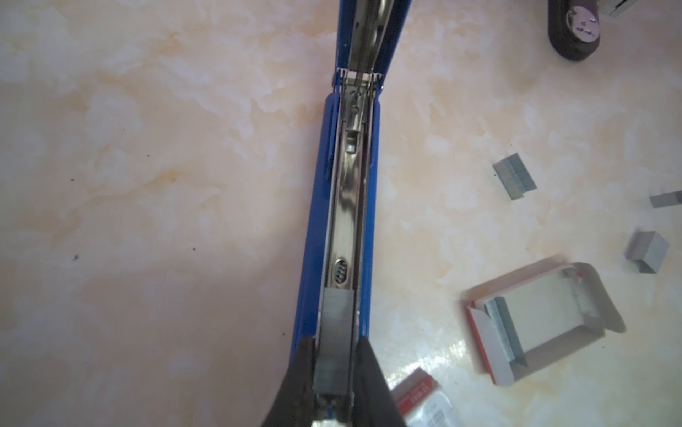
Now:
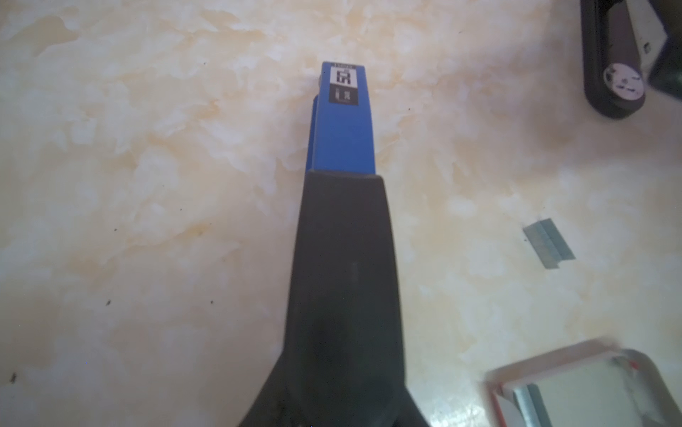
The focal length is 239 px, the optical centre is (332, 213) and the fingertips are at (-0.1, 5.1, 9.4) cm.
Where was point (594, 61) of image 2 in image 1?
[558, 3]
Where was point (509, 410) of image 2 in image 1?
[481, 319]
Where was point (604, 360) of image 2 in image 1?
[556, 273]
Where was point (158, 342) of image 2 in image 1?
[139, 293]
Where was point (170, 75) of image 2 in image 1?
[116, 2]
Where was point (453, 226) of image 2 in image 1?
[430, 164]
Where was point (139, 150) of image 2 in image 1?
[89, 90]
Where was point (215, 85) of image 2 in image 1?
[172, 16]
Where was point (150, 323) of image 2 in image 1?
[127, 275]
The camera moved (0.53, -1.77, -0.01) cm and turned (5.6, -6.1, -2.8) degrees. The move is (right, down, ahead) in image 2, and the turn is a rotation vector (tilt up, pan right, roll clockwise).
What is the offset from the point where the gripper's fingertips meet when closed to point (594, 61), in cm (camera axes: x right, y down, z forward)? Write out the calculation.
Match in image 1: (558, 3)
Lens distortion: small, but non-square pixels can throw off triangulation
Depth ≈ 17.5 cm
Right of the camera ≈ 19.2 cm
Down from the camera ≈ -10.4 cm
Offset = (right, down, depth) - fingertips = (19.2, -10.4, 17.5) - (-0.1, 5.1, 9.4) = (19.3, -15.5, 8.1) cm
If I closed now, would that point be between the fingertips? no
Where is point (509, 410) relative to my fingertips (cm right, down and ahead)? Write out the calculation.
Match in image 1: (481, 319)
Lens distortion: small, but non-square pixels can throw off triangulation
Depth ≈ 11.3 cm
Right of the camera ≈ 8.4 cm
Down from the camera ≈ 8.7 cm
Offset = (right, down, depth) - fingertips = (8.4, 8.7, 11.3) - (-0.1, 5.1, 9.4) = (8.5, 3.6, 1.9) cm
If I closed now, would that point be between the fingertips? no
